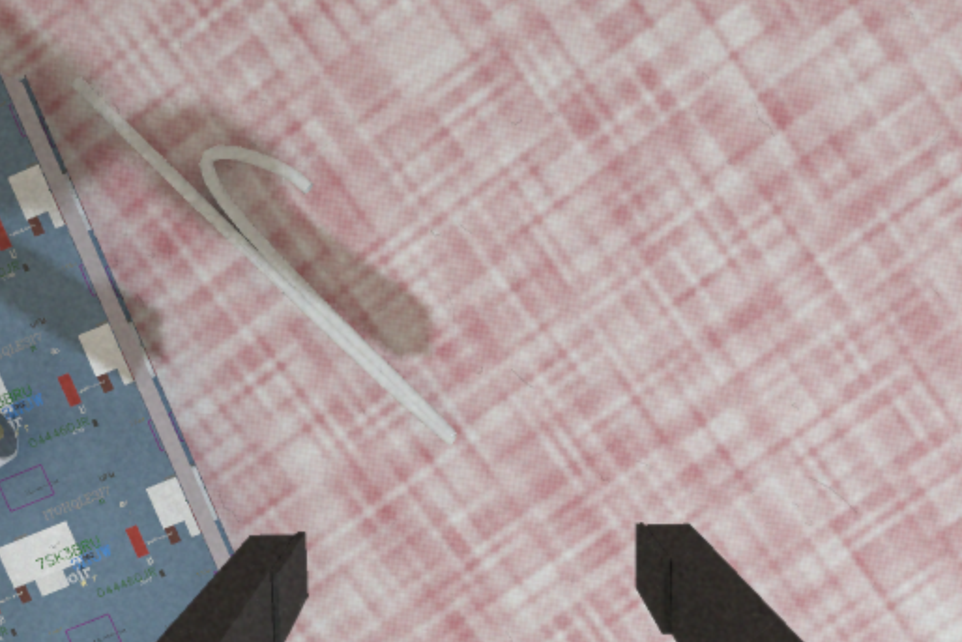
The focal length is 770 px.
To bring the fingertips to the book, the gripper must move 119 mm to the left, 18 mm up and 79 mm forward.
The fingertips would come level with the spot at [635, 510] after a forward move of 90 mm.
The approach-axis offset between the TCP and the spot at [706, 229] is 91 mm.
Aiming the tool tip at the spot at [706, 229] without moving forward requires 77 mm to the right and 77 mm up.
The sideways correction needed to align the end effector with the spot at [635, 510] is 55 mm to the right.
